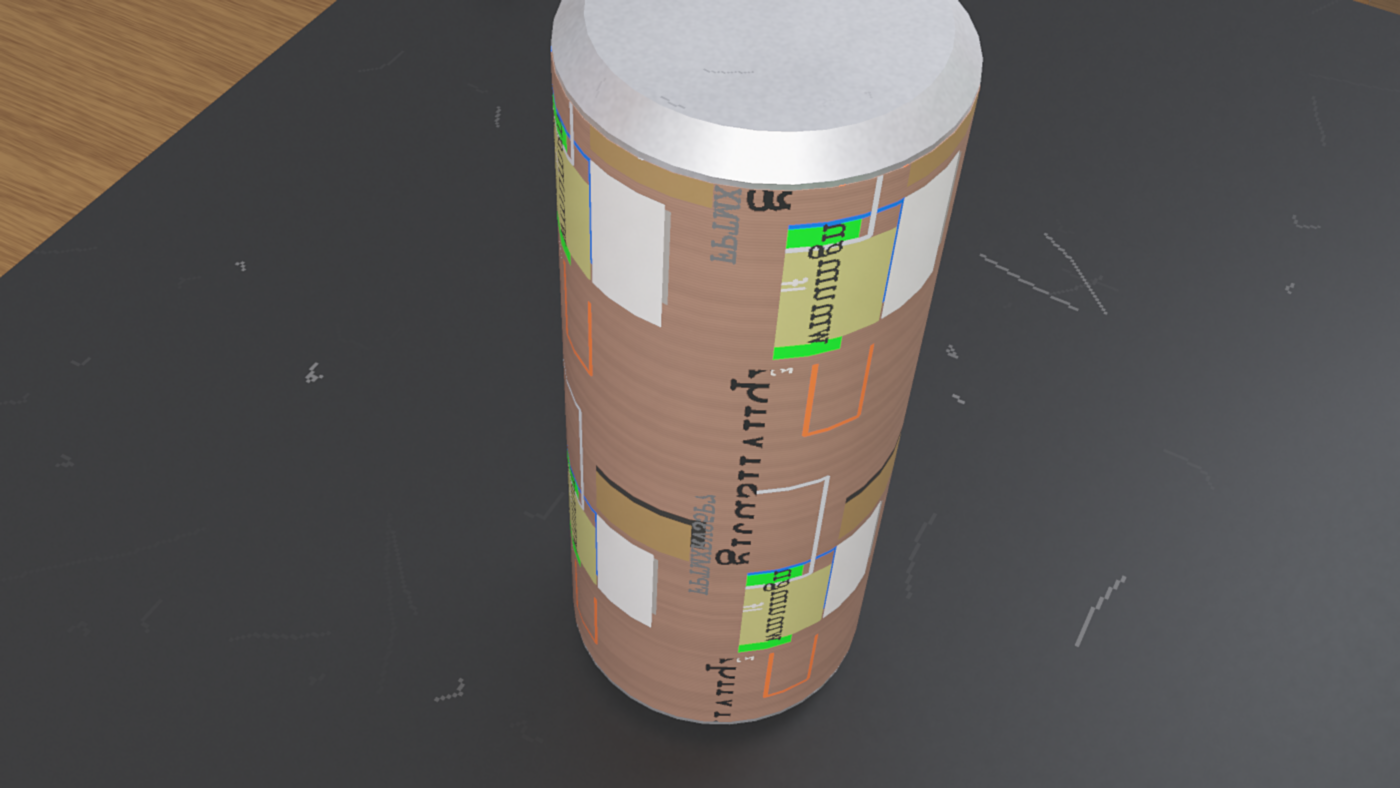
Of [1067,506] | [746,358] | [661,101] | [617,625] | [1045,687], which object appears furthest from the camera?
[1067,506]

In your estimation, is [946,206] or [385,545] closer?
[946,206]

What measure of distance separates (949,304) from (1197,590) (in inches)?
3.35

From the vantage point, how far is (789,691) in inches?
10.30

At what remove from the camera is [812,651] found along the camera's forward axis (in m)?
0.255

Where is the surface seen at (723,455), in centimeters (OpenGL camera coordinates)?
(0.3, -0.8, -20.6)

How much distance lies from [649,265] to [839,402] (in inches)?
1.38

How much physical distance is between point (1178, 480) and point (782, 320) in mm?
154

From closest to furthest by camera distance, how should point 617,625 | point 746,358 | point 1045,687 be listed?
point 746,358
point 617,625
point 1045,687

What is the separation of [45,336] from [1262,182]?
11.22 inches

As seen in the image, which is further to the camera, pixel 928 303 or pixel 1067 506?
pixel 1067 506

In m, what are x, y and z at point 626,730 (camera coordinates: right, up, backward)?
(-0.013, -0.060, -0.267)

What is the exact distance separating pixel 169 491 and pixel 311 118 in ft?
0.377

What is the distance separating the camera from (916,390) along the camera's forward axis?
0.322 m

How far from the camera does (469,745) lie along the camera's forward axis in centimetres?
26.4

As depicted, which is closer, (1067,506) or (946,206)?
(946,206)

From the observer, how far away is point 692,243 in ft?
0.583

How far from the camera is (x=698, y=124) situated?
16.9 cm

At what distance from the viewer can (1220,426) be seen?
319 mm

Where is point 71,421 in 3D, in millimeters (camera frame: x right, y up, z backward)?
(-128, -6, -307)

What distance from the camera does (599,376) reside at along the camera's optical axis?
0.208 metres

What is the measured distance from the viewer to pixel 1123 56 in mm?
401
